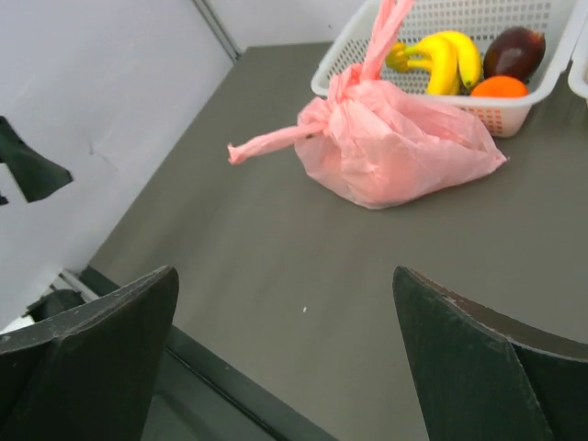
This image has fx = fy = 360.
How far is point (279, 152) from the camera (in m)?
0.710
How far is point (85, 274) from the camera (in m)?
0.787
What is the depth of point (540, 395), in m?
0.063
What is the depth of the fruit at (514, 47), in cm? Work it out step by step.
Actual size ≈ 7.1 cm
Edges: (512, 76), (517, 27)
Size in pixels = sqrt((517 - 512)^2 + (76 - 27)^2) = 49 px
Depth = focal length * actual size / size in pixels = 360 * 7.1 / 49 = 52.2 cm
